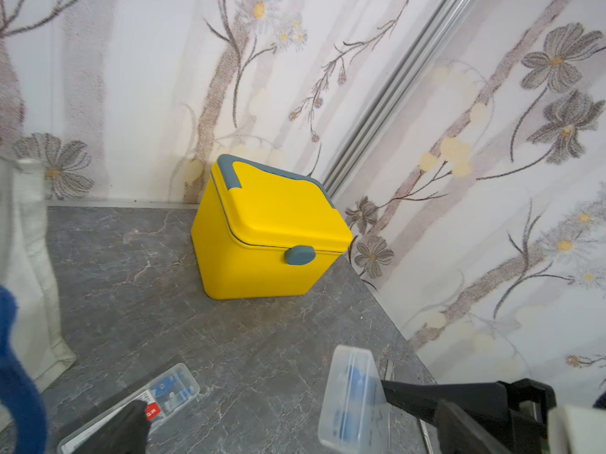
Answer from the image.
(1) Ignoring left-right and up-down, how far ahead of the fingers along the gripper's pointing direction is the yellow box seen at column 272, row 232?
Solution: approx. 267 mm
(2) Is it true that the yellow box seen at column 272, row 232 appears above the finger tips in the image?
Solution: yes
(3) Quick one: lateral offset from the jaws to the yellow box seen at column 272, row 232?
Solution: 24 mm to the left
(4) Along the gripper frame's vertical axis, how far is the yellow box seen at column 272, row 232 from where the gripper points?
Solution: 52 mm down
